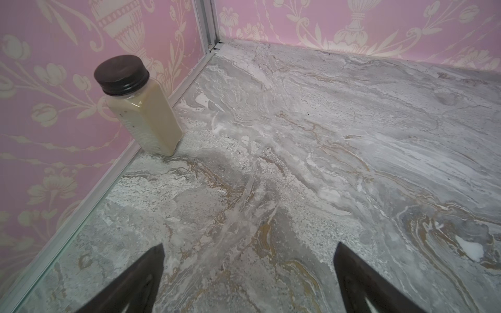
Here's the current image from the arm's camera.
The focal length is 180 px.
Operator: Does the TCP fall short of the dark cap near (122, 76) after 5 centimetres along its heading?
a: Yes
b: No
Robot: a
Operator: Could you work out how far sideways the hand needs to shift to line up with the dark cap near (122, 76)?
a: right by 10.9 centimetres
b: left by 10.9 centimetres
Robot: b
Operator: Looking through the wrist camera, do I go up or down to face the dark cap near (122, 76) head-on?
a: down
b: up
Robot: b
